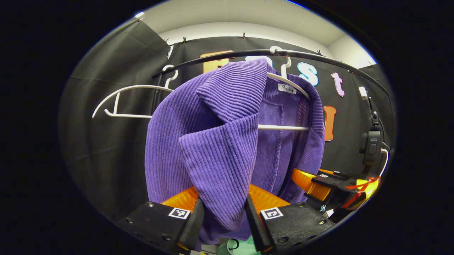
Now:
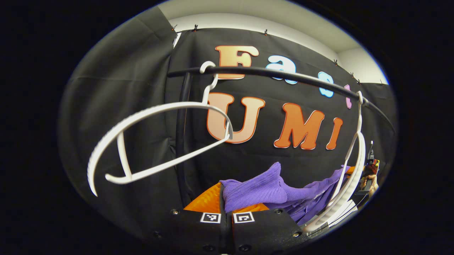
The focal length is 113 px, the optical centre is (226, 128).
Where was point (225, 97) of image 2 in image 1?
hidden
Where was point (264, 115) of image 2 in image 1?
hidden
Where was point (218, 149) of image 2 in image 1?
hidden
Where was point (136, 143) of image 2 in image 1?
[135, 134]
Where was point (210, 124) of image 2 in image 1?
hidden
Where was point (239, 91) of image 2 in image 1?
hidden
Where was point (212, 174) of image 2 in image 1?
hidden
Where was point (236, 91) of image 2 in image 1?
hidden
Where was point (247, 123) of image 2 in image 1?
hidden
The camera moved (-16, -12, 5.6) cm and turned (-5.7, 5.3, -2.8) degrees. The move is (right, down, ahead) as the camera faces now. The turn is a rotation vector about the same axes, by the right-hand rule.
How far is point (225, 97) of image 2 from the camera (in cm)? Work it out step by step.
Match in image 1: hidden, so can't triangulate
Estimated depth: about 59.3 cm
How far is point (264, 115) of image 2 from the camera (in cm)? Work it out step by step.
Match in image 1: hidden, so can't triangulate
Estimated depth: about 60.0 cm
